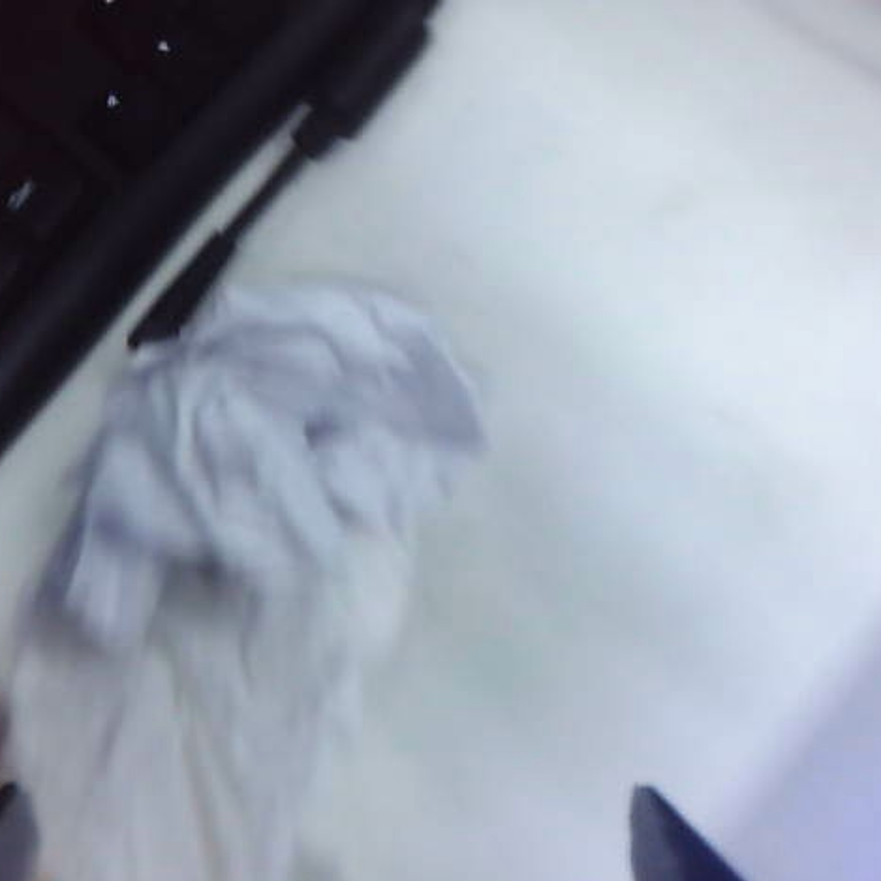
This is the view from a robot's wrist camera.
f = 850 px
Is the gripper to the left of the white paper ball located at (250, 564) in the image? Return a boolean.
false
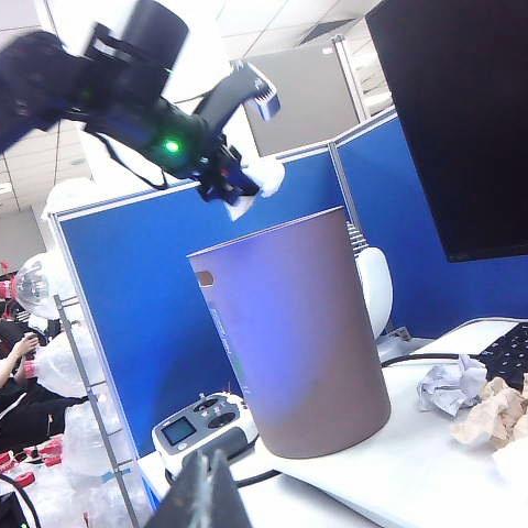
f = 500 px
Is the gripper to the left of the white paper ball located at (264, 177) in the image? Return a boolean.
true
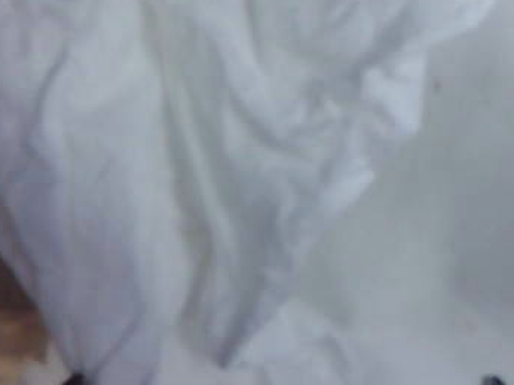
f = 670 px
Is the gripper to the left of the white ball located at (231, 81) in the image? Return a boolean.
false
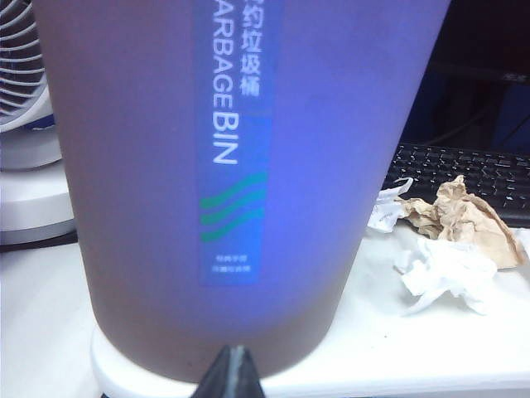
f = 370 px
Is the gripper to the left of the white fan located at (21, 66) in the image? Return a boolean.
false
